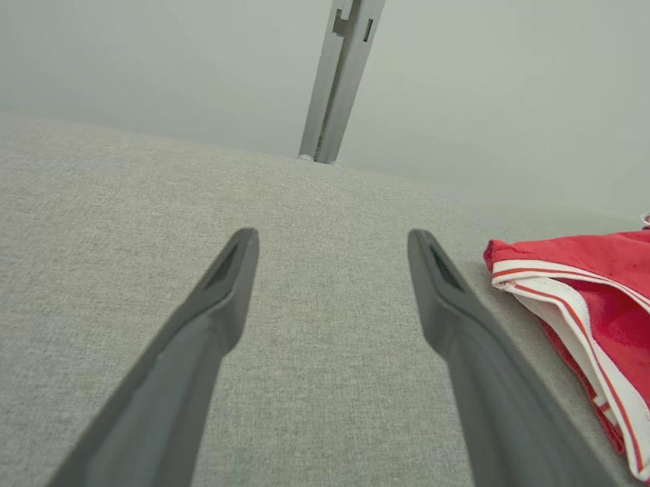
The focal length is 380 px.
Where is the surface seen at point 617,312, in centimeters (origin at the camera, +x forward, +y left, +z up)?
(24.9, -19.9, -4.7)

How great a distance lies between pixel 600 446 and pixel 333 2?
0.62m

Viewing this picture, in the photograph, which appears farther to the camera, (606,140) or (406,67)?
(606,140)

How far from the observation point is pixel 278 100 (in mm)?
640

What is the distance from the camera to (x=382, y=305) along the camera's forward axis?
9.77 inches

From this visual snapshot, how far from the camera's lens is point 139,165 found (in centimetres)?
31.3

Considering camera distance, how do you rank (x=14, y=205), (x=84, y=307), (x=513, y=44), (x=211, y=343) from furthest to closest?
(x=513, y=44), (x=14, y=205), (x=84, y=307), (x=211, y=343)

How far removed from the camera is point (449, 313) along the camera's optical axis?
0.255 feet

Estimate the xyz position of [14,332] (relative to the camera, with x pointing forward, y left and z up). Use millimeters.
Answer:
(175, 151, -44)

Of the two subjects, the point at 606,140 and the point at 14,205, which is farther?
the point at 606,140

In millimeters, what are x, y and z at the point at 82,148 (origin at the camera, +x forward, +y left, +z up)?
(318, 216, 85)

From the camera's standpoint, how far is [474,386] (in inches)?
2.68

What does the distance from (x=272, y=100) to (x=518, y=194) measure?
605 millimetres

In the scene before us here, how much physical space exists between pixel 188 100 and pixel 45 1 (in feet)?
0.77

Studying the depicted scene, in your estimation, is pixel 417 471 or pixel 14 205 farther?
pixel 14 205

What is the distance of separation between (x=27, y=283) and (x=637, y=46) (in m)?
1.00

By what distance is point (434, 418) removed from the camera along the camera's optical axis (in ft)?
0.65

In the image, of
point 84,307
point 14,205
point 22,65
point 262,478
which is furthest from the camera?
point 22,65

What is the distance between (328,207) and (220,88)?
1.330 ft

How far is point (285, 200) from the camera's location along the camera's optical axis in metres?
0.32

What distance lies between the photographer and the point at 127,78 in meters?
0.57

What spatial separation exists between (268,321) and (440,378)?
104mm

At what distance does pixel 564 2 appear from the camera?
61.1 centimetres
